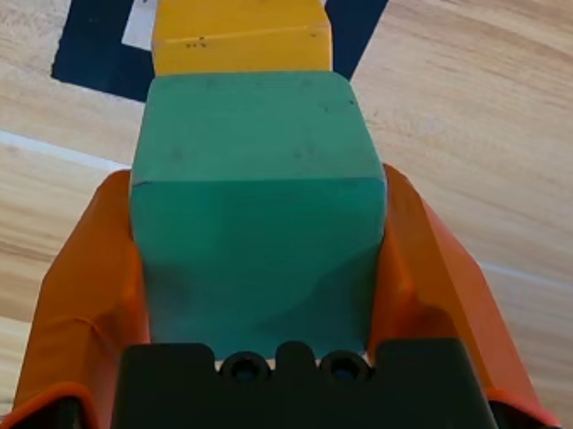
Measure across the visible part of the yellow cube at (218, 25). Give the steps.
Actual size: about 4.0 cm
Opposite edges: (155, 28), (329, 22)
Size in the image = sqrt((329 - 155)^2 + (28 - 22)^2) = 174 px
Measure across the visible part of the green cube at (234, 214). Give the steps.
Actual size: about 4.2 cm
Opposite edges: (132, 217), (384, 211)
Size in the image = sqrt((384 - 132)^2 + (217 - 211)^2) = 252 px
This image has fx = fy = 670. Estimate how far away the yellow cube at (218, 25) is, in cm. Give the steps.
Distance from the camera = focal length * actual size / size in the image = 670 * 4.0 / 174 = 15.4 cm
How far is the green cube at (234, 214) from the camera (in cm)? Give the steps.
Distance from the camera = focal length * actual size / size in the image = 670 * 4.2 / 252 = 11.2 cm
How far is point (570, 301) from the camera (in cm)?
29.6
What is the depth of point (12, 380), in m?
0.313
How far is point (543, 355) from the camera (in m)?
0.313
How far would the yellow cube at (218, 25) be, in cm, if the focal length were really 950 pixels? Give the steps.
Distance from the camera = focal length * actual size / size in the image = 950 * 4.0 / 174 = 21.8 cm
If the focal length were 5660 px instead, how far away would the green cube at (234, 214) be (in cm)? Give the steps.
Distance from the camera = focal length * actual size / size in the image = 5660 * 4.2 / 252 = 94.3 cm
